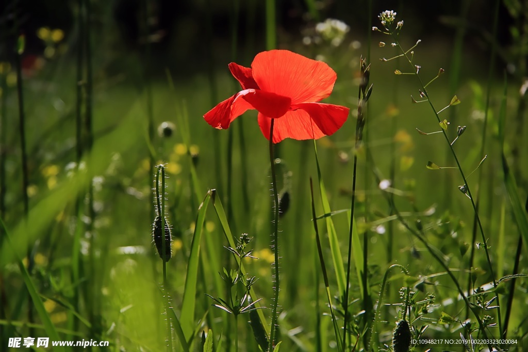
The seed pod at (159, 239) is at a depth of 40.2 cm.
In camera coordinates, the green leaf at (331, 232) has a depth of 44.6 cm.
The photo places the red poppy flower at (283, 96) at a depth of 39.4 cm.
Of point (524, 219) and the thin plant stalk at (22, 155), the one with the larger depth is the thin plant stalk at (22, 155).
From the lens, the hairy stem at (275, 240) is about 38.7 cm away.
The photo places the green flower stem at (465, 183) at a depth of 38.5 cm.
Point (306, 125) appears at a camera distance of 43.3 cm.
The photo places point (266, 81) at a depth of 40.0 cm.
